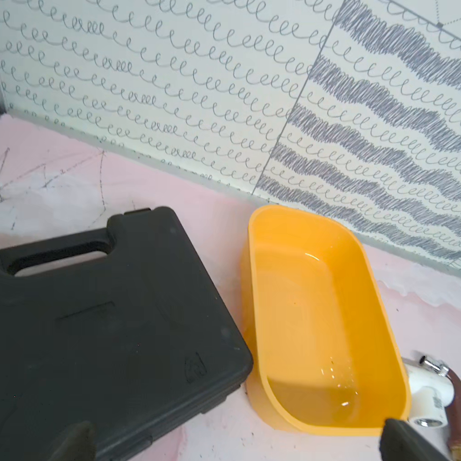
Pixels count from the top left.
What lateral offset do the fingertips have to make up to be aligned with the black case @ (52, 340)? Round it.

left: 13 cm

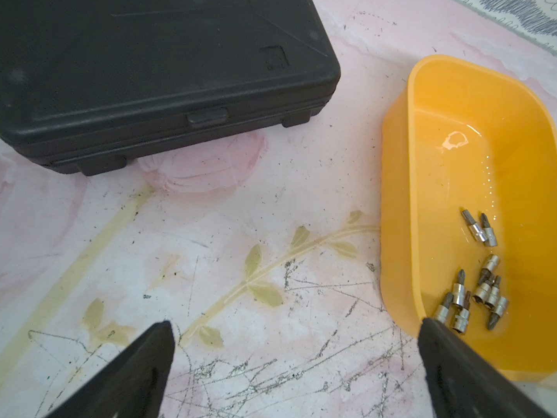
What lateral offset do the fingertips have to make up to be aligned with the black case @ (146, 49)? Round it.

left: 10 cm

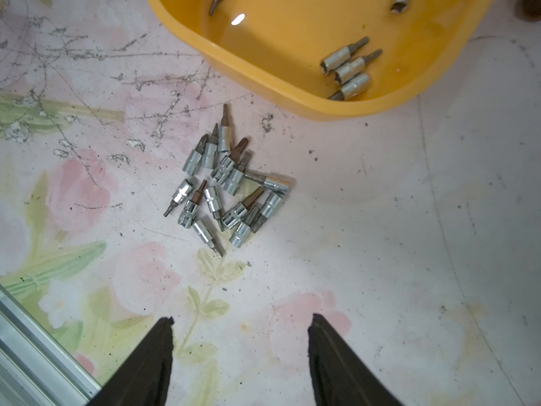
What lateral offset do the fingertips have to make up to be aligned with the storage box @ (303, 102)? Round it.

right: 3 cm

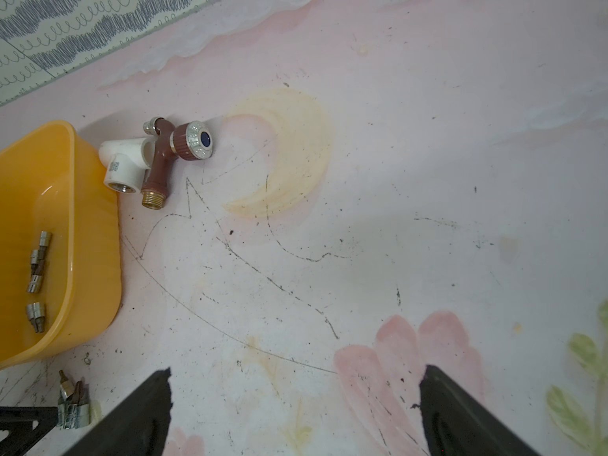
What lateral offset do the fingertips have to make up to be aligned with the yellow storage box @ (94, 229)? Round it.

left: 21 cm

